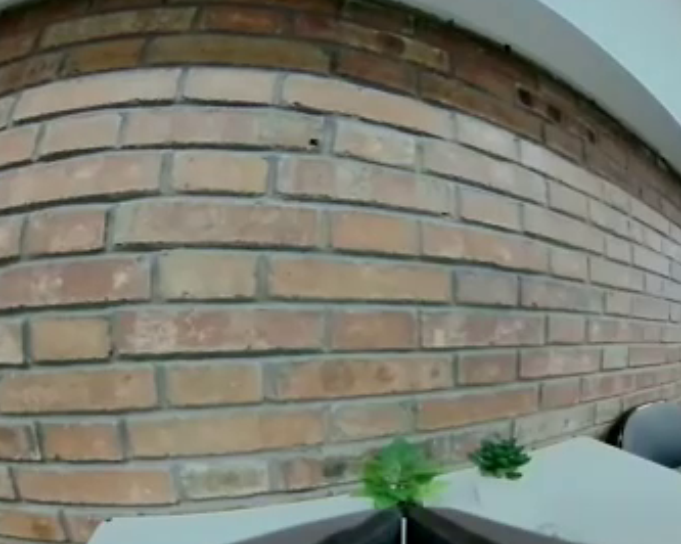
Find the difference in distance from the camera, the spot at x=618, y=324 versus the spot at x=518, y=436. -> About 8.5 centimetres
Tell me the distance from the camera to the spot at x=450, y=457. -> About 35.7 centimetres
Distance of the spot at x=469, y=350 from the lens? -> About 38.6 centimetres
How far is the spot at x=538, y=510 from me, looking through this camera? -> About 24.0 centimetres
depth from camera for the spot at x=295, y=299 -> About 34.6 centimetres
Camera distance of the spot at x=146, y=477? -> About 28.0 centimetres
